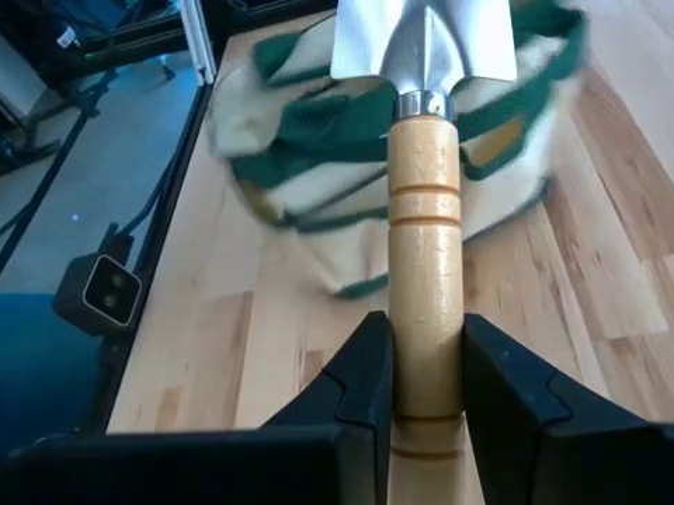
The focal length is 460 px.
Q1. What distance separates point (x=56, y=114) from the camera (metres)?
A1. 2.86 metres.

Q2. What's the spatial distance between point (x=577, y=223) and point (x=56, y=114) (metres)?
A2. 3.24 metres.

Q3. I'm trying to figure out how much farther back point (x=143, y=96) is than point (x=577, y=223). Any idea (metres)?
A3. 2.37 metres.

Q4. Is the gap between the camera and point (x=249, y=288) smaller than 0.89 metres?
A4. Yep.

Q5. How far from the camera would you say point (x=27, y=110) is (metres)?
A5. 2.90 metres.

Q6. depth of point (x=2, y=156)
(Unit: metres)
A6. 2.67 metres.

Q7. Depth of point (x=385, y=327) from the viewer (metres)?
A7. 0.09 metres.

